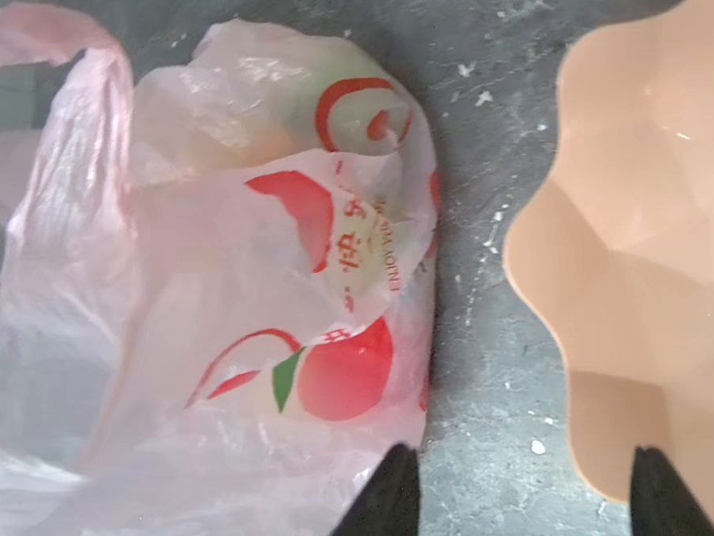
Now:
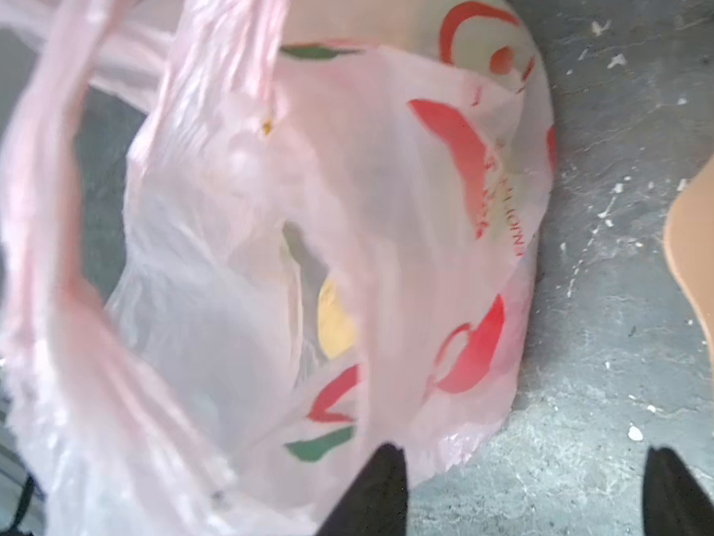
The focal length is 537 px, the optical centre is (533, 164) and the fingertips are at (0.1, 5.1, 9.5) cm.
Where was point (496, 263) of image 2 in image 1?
[370, 303]
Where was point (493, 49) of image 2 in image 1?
[369, 118]
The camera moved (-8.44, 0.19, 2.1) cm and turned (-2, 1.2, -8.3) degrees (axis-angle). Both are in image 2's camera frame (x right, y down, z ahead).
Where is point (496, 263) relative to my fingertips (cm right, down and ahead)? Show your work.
In image 1: (370, 303)
Lens distortion: small
Corrected for the turn = (370, 303) rotated by (2, -1.2, 8.3) degrees = (342, 258)
Shift in x = 342 − 496 = -154 px
Pixels from centre = 342 − 533 = -191 px
Depth = (focal length × move right − pixels from centre × move ahead) ÷ shift = (537 × (-8.44) − (-191) × 2.1) ÷ (-154) = (-4532.28 − (-401.1)) ÷ (-154) = -4131.18 ÷ (-154) = 26.8 cm
Right of the camera ≈ -1.8 cm
Down from the camera ≈ 4.6 cm
Offset = (right, down, depth) − fingertips = (-1.8, 4.6, 26.8) − (0.1, 5.1, 9.5) = (-1.9, -0.5, 17.3) cm
Between the fingers? no
